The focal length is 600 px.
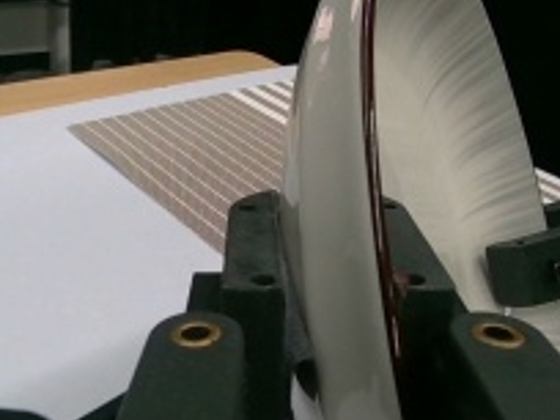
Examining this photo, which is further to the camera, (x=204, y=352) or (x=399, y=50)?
(x=399, y=50)

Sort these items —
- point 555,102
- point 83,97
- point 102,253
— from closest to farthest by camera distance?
point 102,253 < point 83,97 < point 555,102

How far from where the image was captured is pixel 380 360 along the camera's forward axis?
0.248ft

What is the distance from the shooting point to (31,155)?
1.212 feet

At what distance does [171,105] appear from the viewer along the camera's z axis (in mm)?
467

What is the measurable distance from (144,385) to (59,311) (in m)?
0.221

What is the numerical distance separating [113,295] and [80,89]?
0.882ft

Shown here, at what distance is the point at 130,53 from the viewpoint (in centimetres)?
206.8

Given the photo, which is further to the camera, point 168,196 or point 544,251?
point 168,196

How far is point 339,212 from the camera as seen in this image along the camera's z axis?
81 millimetres

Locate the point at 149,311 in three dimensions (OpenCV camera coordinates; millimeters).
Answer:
(-61, 47, 275)

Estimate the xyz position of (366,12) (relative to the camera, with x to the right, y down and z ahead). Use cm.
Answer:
(1.2, -2.9, 8.8)

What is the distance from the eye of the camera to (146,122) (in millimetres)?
435

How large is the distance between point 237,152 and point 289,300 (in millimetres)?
335

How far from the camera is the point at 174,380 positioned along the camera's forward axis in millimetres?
63

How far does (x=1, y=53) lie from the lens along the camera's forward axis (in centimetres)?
160.5

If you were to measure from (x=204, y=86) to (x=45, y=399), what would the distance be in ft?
1.111

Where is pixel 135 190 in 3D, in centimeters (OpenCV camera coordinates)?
(-8.8, -1.2, 35.7)

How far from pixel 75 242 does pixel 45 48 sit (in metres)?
1.570

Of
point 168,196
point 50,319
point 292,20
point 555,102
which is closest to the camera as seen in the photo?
point 50,319

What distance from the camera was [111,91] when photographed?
1.616 ft

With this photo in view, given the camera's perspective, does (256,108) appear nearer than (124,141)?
No
